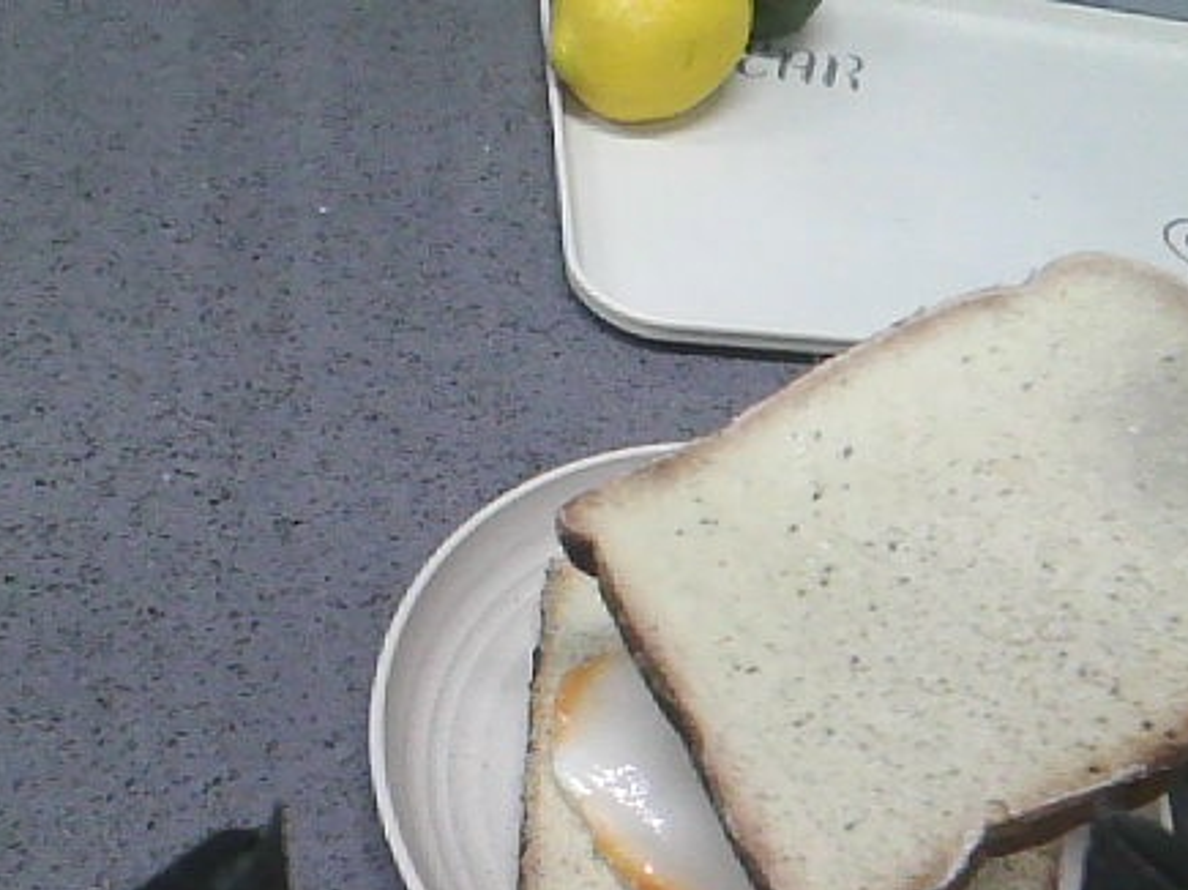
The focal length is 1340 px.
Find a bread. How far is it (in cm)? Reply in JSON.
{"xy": [932, 607], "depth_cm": 24.0}
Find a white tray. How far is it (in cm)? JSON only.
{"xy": [883, 165], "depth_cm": 54.3}
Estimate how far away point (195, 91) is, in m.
0.48
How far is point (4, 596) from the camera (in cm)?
33.5
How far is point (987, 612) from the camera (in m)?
0.24
